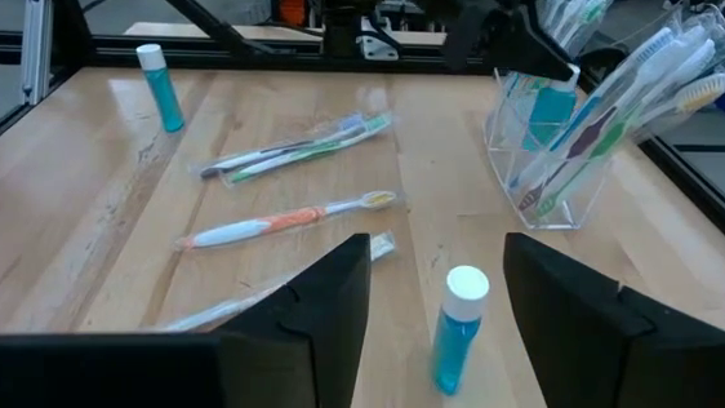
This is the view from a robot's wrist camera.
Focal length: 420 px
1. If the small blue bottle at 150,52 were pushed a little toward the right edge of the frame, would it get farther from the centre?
no
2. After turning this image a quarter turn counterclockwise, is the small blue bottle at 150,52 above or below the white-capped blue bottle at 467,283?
below
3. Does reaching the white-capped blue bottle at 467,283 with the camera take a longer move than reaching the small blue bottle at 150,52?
no
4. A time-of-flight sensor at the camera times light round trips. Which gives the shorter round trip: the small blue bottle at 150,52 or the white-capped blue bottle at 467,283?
the white-capped blue bottle
